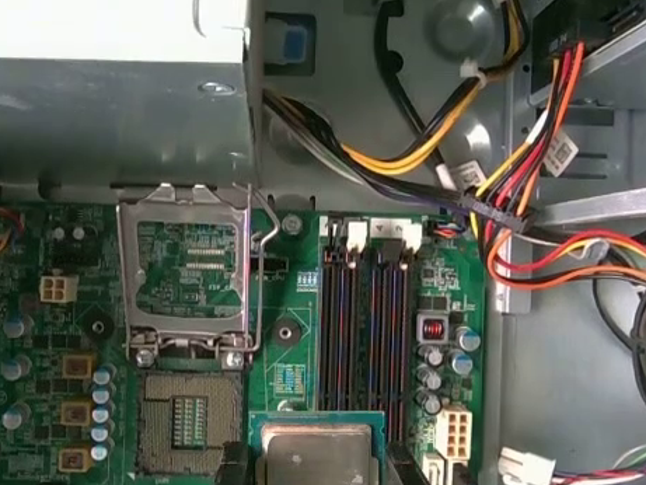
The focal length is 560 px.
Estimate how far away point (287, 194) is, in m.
0.23
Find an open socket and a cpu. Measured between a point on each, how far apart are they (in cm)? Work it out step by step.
Open socket: at (189, 426), depth: about 22.1 cm
Cpu: at (314, 474), depth: about 15.5 cm
Difference in the image plane: about 4.6 cm
Depth difference = 22.1 - 15.5 = 6.6 cm
Total distance = sqrt(difference in the image plane^2 + depth difference^2) = sqrt(4.6^2 + 6.6^2) = 8.0 cm
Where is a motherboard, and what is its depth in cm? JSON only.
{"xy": [11, 373], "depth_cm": 21.3}
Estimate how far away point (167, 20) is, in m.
0.08
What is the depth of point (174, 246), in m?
0.22
